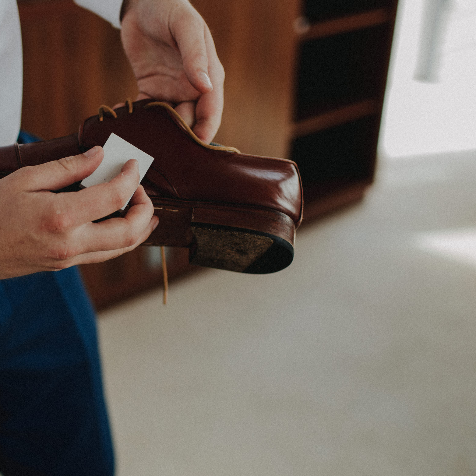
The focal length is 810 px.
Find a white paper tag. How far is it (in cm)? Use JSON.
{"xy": [117, 161], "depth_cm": 59.1}
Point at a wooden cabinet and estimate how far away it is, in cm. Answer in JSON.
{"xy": [268, 66], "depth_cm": 147.5}
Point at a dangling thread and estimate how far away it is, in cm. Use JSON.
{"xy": [164, 273], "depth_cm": 62.1}
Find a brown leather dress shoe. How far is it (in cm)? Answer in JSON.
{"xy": [176, 185], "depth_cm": 59.0}
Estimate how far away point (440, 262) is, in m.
1.55
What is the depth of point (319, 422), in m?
1.17
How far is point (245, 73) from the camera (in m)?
1.44
